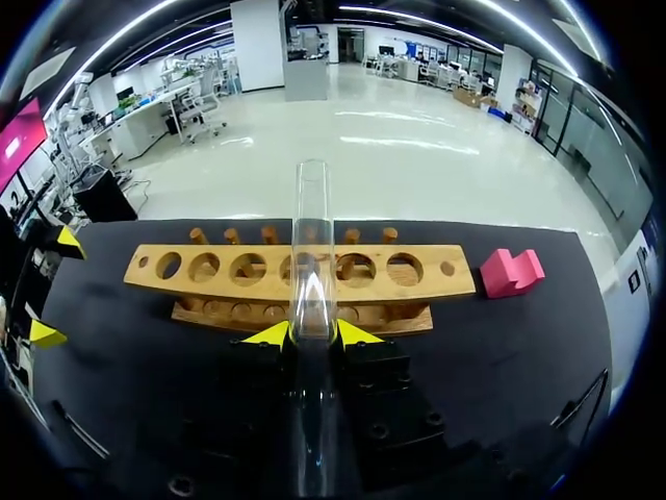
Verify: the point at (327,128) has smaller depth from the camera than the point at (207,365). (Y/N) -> N
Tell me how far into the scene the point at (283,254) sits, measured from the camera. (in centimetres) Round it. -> 12
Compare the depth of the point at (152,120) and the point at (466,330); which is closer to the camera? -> point at (466,330)
